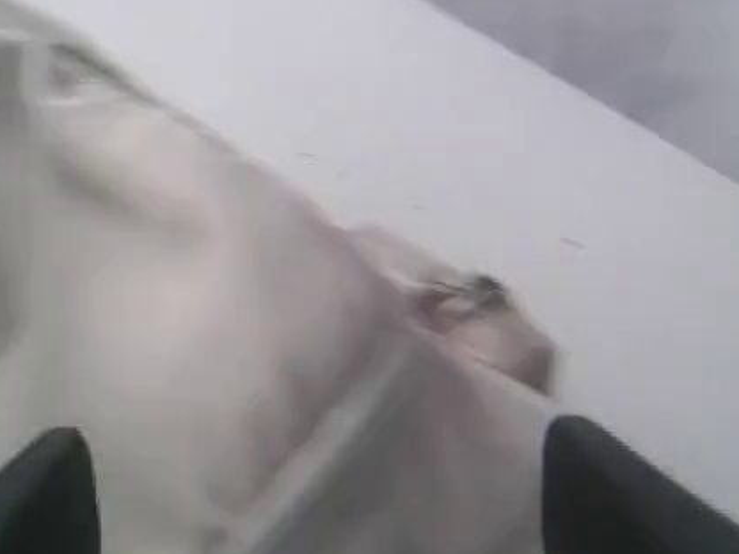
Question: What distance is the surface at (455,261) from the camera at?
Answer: Close to 52 cm.

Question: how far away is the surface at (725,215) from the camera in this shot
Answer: The surface at (725,215) sits about 54 cm away.

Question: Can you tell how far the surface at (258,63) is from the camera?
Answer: The depth is 63 cm.

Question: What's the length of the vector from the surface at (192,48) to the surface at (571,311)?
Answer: roughly 34 cm

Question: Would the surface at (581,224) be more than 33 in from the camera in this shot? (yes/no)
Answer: no

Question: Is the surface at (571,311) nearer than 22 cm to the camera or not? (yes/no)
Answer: no

